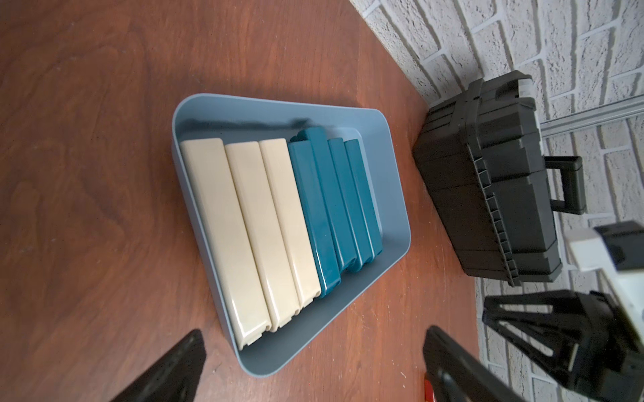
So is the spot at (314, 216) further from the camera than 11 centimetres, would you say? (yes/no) yes
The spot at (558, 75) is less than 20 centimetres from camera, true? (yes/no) no
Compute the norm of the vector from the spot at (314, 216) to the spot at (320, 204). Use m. ~0.014 metres
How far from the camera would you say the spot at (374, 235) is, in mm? 273 millimetres or so.
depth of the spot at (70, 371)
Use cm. The spot at (70, 371) sits about 12.1 centimetres away.
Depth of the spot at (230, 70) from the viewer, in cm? It's 20.6 centimetres away.
